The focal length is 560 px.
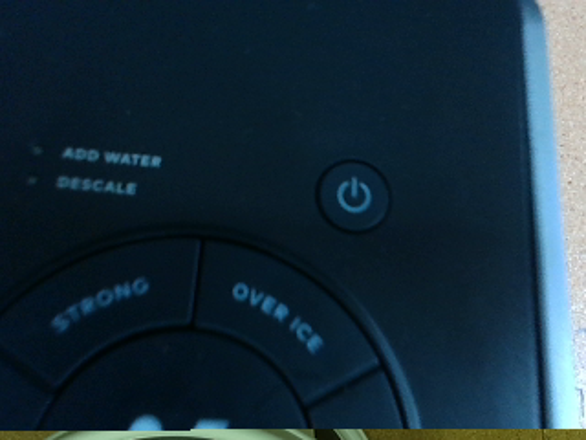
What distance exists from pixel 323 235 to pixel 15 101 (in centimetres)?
5.3

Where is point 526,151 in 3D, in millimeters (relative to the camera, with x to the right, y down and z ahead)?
(39, -12, 98)

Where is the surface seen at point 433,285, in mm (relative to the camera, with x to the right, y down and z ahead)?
(21, 10, 89)

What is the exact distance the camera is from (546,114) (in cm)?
10.1

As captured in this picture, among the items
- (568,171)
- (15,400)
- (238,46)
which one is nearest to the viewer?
(15,400)

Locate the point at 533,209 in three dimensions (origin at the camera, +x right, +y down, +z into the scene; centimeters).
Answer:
(3.9, -0.2, 9.5)

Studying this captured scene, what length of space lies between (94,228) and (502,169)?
67 millimetres

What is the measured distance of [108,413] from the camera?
77 mm

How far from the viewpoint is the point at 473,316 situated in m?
0.089

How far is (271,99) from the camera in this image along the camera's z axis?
9.4 centimetres

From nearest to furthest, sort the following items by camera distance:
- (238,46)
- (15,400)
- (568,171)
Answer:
(15,400) → (238,46) → (568,171)

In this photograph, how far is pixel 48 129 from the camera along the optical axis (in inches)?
3.48

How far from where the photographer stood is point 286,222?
0.089 metres

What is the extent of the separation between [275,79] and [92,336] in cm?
5.0

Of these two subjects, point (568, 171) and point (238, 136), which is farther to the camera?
point (568, 171)

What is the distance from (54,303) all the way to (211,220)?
0.025 metres

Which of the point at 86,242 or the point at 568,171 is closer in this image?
the point at 86,242

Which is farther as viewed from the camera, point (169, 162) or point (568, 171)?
point (568, 171)

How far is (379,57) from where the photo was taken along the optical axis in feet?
0.325

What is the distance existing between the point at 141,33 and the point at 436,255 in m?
0.061

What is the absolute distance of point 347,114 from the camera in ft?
0.313

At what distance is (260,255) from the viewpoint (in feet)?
0.282
